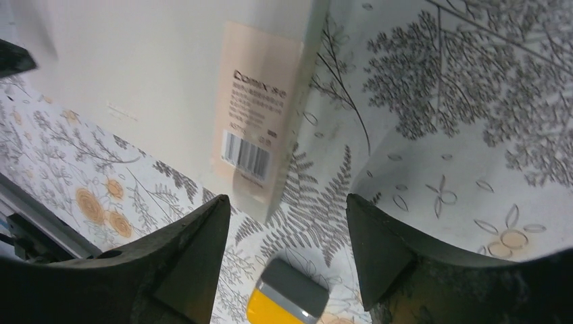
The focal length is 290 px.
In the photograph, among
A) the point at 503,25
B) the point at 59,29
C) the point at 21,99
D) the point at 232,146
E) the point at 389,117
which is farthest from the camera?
the point at 21,99

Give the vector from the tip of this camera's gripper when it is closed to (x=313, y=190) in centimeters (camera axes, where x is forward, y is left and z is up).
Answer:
(1.1, -1.4, 0.4)

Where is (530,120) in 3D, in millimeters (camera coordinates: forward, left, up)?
(107, -89, 17)

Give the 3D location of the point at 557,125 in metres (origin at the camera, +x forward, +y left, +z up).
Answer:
(0.104, -0.097, 0.014)

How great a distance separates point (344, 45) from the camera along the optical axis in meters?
0.12

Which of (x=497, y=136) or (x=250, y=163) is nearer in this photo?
(x=497, y=136)

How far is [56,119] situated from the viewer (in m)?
0.24

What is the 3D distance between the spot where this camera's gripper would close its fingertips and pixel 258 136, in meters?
0.04

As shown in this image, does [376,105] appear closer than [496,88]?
No

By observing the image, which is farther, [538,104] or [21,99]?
[21,99]

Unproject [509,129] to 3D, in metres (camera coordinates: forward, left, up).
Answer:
(0.111, -0.084, 0.014)

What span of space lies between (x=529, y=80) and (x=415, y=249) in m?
0.08

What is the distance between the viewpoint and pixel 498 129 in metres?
0.11

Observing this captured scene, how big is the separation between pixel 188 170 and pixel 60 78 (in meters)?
0.14

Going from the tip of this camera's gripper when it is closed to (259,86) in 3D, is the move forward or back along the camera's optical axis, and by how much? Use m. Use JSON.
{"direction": "back", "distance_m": 0.021}

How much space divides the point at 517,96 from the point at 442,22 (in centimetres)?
3.9

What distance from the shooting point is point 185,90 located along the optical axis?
15.2cm

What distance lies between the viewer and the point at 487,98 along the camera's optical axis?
0.11 m

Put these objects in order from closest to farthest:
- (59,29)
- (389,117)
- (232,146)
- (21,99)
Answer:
1. (389,117)
2. (232,146)
3. (59,29)
4. (21,99)

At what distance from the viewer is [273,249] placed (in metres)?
0.19

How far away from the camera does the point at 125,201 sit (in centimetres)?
24.6

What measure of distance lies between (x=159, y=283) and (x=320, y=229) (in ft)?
0.36

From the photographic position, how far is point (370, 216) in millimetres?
108

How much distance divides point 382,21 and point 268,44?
4.6cm

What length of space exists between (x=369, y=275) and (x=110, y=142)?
0.697 ft

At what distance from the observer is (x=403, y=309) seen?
0.251 ft

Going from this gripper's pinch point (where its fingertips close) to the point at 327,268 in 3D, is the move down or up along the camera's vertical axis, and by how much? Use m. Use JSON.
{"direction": "down", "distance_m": 0.044}
